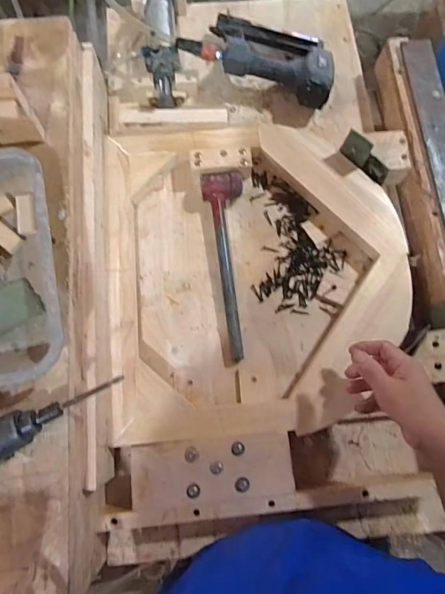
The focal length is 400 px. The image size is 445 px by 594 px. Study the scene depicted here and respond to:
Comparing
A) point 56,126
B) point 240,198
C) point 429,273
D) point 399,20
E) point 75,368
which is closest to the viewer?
point 75,368

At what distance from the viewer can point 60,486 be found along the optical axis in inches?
18.33

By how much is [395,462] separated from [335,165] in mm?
505

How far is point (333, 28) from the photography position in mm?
815

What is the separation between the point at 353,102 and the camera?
779 mm

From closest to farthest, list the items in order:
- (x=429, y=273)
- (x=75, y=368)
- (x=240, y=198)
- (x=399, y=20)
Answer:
(x=75, y=368) < (x=429, y=273) < (x=240, y=198) < (x=399, y=20)

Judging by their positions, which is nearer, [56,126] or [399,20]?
[56,126]

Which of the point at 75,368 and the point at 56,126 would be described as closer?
the point at 75,368

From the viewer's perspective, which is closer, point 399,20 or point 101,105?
point 101,105

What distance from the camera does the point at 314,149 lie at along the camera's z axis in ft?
2.319

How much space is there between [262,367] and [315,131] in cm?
45.8

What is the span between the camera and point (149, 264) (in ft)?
2.257

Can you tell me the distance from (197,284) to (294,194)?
243 millimetres

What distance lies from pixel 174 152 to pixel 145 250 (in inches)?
7.14

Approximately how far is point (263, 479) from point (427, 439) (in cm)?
23.3

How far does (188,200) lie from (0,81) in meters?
0.330

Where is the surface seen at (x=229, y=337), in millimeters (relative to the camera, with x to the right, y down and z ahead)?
(12, 65, 646)

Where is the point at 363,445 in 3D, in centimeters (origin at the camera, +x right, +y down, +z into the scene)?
(22.5, 23.7, 63.8)

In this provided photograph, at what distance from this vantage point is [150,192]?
0.712m

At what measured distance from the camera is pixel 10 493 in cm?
46.4

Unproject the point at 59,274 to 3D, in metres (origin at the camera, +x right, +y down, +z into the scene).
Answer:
(-0.209, -0.029, 0.513)

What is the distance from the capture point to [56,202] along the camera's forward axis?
0.544 m

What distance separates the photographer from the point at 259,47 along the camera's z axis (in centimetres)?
76.8
